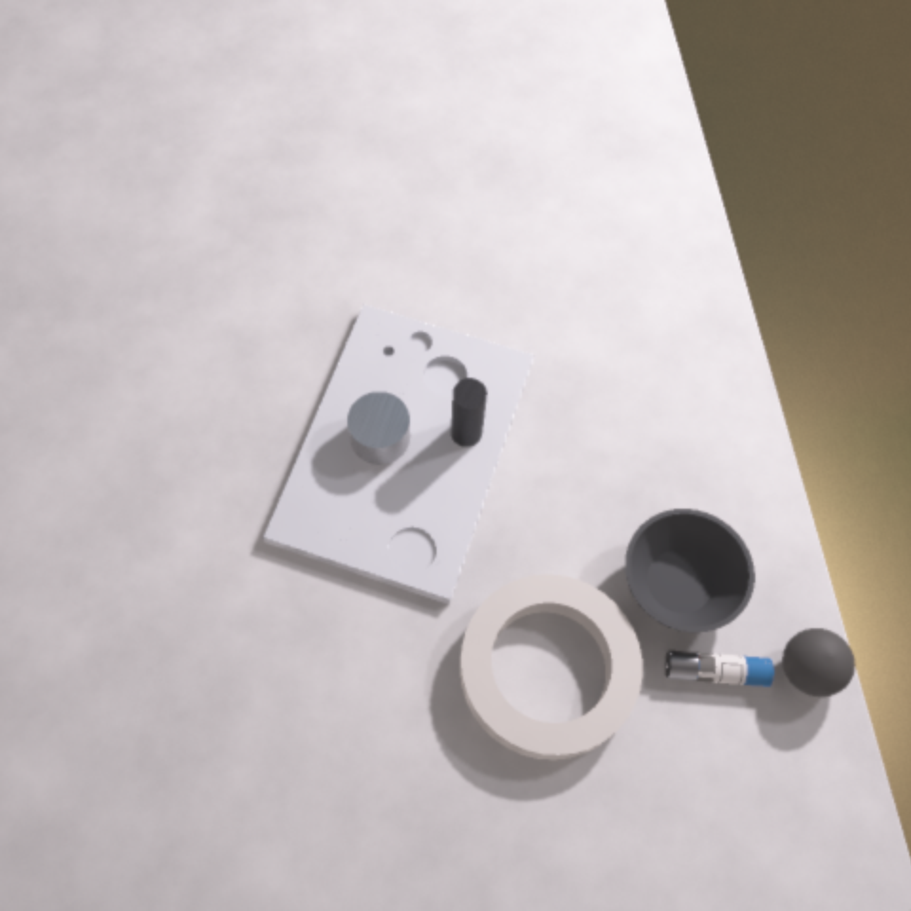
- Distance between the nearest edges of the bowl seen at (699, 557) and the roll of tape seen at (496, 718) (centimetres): 1 cm
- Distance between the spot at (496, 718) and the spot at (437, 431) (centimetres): 20 cm
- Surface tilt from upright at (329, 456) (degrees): 90 deg
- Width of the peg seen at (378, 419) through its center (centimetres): 4 cm
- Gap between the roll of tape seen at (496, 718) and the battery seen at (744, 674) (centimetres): 2 cm
